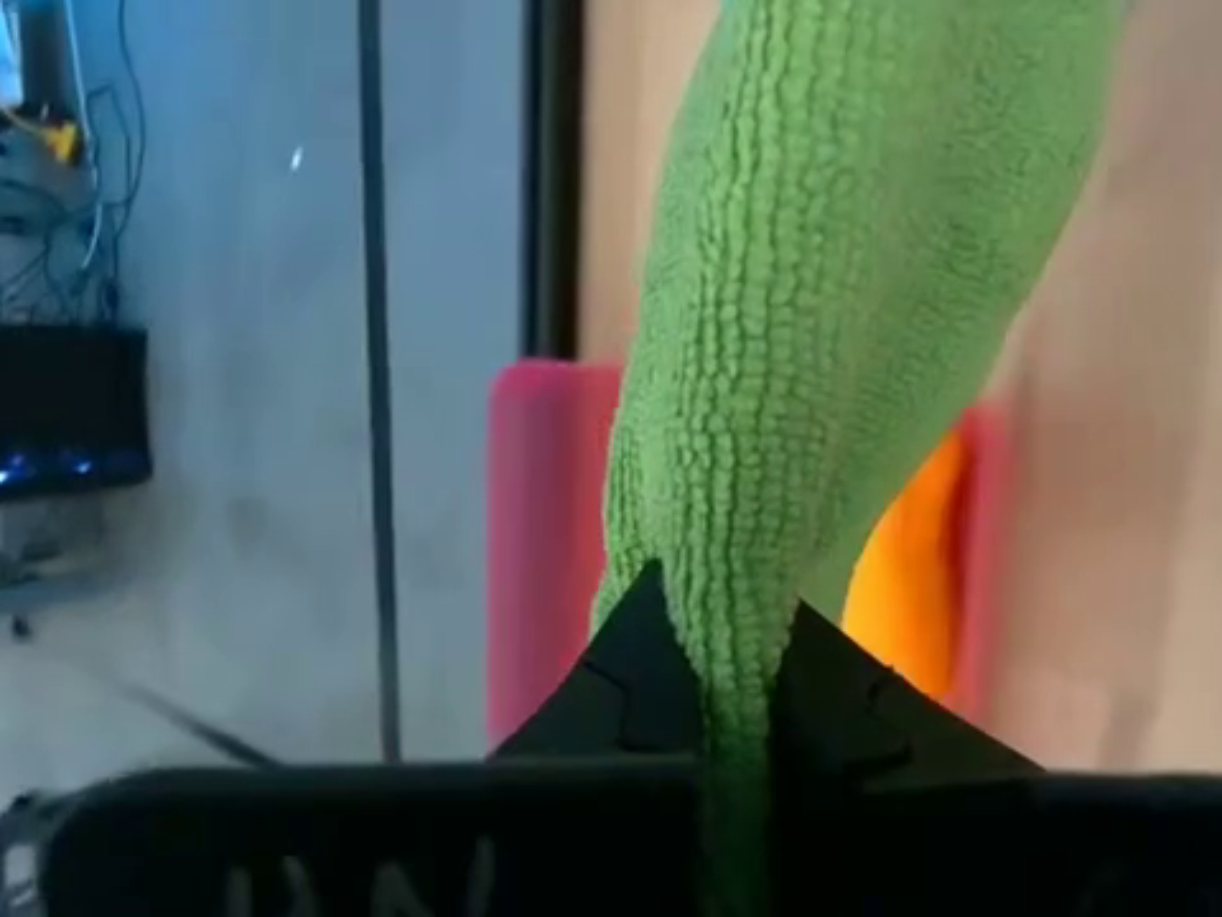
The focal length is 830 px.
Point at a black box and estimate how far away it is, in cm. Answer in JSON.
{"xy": [44, 406], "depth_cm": 233.6}
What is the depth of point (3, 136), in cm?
263.9
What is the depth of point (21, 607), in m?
2.684
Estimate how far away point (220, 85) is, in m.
2.058
